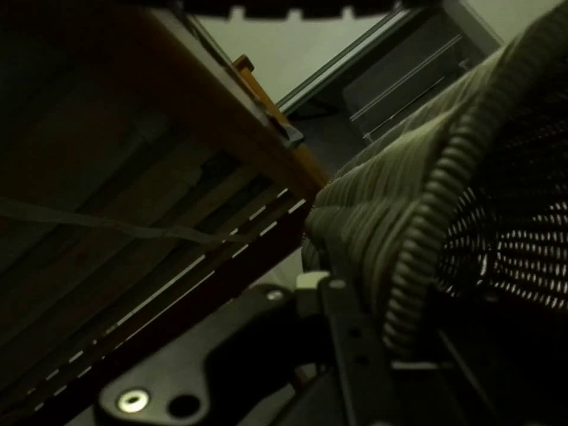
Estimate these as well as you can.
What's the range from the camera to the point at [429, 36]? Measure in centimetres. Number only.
219.1
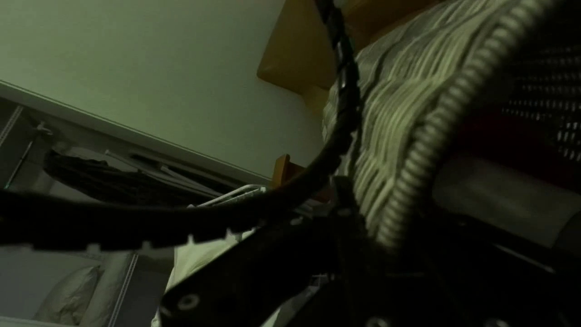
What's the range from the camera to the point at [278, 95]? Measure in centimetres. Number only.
198.2
